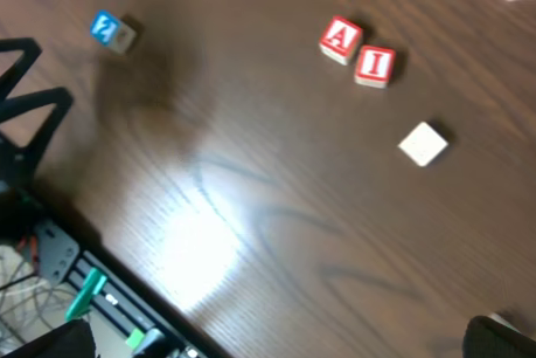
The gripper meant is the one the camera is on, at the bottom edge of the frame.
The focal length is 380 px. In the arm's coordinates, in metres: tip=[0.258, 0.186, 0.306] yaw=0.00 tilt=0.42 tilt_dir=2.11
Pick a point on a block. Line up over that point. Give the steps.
Block: pixel (340, 42)
Spot straight below the gripper: (342, 221)
Gap right in the picture ≈ -0.002 m
Gap up in the picture ≈ 0.174 m
Picture right, in the arm's axes = (cos(yaw), sin(yaw)) = (cos(0.00), sin(0.00)) = (1.000, 0.000)
Picture up, in the arm's axes = (-sin(yaw), cos(yaw)) = (0.000, 1.000)
Move = gap right × picture right + gap up × picture up = -0.002 × (1.000, 0.000) + 0.174 × (0.000, 1.000) = (-0.002, 0.174) m
Goal = tip + move = (0.258, 0.186) + (-0.002, 0.174) = (0.256, 0.360) m
Distance to move = √((-0.002)² + 0.174²) = 0.174 m
Already lined up (within 0.02 m)? 0.174 ≥ 0.02, so no
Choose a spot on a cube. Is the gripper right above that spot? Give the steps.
Cube: pixel (423, 145)
Spot straight below the gripper: (342, 221)
Gap right in the picture ≈ 0.075 m
Gap up in the picture ≈ 0.076 m
Picture right, in the arm's axes = (cos(yaw), sin(yaw)) = (cos(0.00), sin(0.00)) = (1.000, 0.000)
Picture up, in the arm's axes = (-sin(yaw), cos(yaw)) = (0.000, 1.000)
Move = gap right × picture right + gap up × picture up = 0.075 × (1.000, 0.000) + 0.076 × (0.000, 1.000) = (0.075, 0.076) m
Goal = tip + move = (0.258, 0.186) + (0.075, 0.076) = (0.333, 0.262) m
Distance to move = √(0.075² + 0.076²) = 0.107 m
Lined up (within 0.02 m)? 0.107 ≥ 0.02, so no
